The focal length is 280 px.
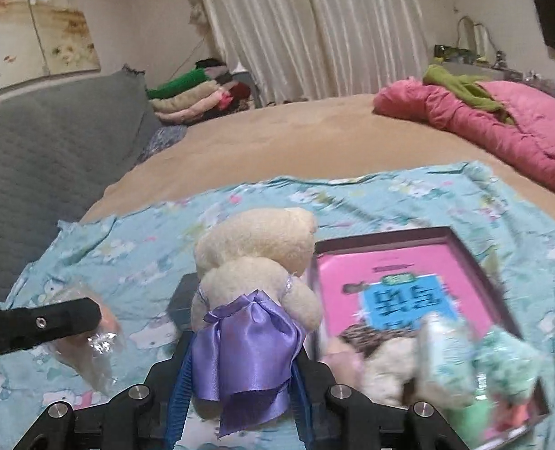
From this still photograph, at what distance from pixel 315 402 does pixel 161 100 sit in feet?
6.814

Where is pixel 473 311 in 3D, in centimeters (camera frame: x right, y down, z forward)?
(24.5, 9.2, 26.8)

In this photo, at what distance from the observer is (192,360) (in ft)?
0.309

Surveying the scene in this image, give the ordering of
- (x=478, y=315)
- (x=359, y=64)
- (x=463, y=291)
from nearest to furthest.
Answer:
(x=478, y=315), (x=463, y=291), (x=359, y=64)

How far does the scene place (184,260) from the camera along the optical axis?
47.3 centimetres

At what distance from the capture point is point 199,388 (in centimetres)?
8.9

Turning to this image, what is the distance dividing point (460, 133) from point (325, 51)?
217.6 cm

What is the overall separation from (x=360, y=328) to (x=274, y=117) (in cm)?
129.0

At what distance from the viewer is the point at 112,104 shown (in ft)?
4.031

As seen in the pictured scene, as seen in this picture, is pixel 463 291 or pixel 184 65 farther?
pixel 184 65

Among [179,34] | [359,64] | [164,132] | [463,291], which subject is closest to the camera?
[463,291]

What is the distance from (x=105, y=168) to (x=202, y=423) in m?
1.168

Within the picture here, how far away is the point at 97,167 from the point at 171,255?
2.689ft

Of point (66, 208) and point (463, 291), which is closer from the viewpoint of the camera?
point (463, 291)

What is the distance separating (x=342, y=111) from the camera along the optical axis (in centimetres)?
125.9

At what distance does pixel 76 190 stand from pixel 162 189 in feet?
1.295

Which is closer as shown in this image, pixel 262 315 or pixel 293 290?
pixel 262 315

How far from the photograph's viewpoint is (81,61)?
1221 millimetres

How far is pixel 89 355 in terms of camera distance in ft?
0.371

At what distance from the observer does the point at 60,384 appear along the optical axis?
0.852ft

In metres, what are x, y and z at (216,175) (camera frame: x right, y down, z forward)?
(-0.171, -0.147, 0.789)

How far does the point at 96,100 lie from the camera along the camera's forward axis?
110.7cm

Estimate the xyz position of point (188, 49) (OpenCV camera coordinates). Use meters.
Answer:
(-0.795, -1.789, 2.287)
